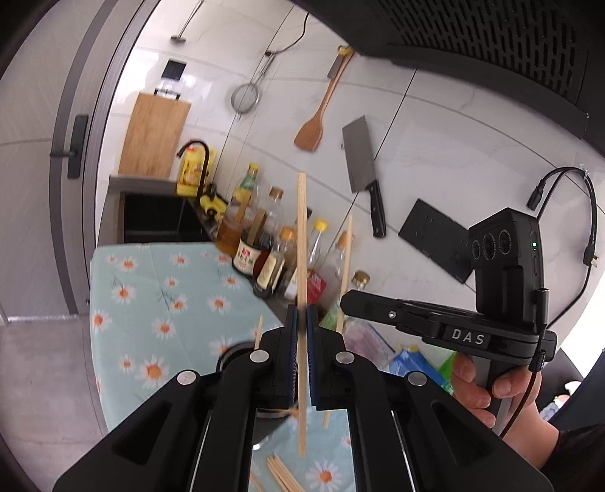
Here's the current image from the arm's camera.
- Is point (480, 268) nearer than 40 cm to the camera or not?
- Yes.
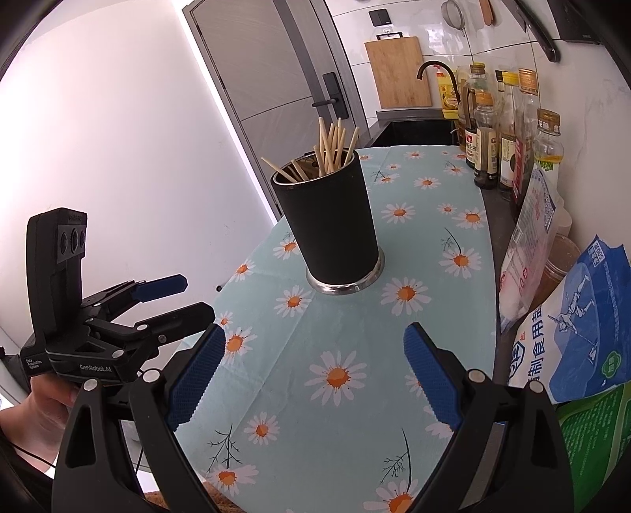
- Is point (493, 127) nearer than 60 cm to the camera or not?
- Yes.
